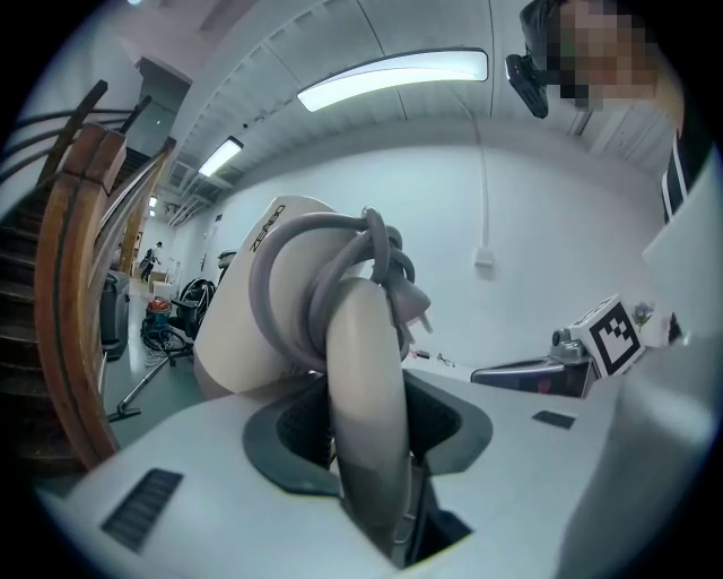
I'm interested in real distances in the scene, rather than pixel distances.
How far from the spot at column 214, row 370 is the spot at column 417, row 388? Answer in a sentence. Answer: That's roughly 11.6 cm.
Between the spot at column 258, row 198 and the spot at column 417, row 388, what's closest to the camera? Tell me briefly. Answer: Going with the spot at column 417, row 388.
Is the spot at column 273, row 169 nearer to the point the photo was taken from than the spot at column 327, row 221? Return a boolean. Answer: false
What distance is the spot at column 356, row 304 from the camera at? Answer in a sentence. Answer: The spot at column 356, row 304 sits about 8.5 cm away.
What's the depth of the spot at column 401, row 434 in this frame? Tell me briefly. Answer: Approximately 6.9 cm.
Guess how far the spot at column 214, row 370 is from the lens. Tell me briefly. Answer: Depth: 7.6 cm.
